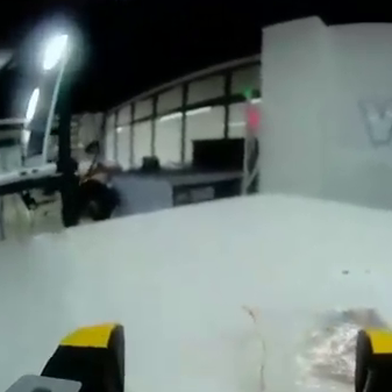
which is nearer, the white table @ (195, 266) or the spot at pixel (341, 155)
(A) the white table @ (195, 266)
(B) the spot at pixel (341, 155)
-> (A)
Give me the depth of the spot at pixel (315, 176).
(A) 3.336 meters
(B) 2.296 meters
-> (B)
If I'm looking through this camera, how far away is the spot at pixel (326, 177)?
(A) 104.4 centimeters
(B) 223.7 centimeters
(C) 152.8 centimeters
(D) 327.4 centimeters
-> (B)
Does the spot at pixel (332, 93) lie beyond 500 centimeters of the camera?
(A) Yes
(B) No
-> (B)
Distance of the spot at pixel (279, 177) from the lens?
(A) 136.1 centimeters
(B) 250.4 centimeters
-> (B)
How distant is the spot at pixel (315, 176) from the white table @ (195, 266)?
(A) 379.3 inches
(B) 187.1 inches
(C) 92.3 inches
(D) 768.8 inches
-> (C)
